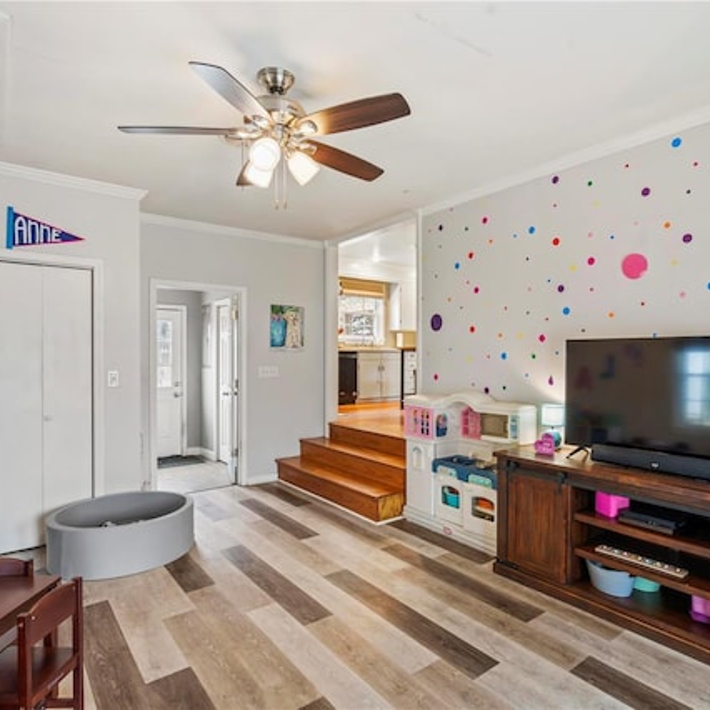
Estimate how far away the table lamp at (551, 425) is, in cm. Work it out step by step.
Edges: (558, 403), (558, 448)
Real span ≈ 30.7 cm
Apparent span = 448 − 403 = 45 px
Focal length ≈ 500 px
Distance = focal length × real span ÷ apparent span = 500 × 30.7 ÷ 45 = 341.1 cm
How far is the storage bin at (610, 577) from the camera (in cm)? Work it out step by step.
Edges: (588, 574), (633, 588)
Real span ≈ 26.5 cm
Apparent span = √((633 − 588)² + (588 − 574)²) = 47 px
Distance = focal length × real span ÷ apparent span = 500 × 26.5 ÷ 47 = 281.9 cm
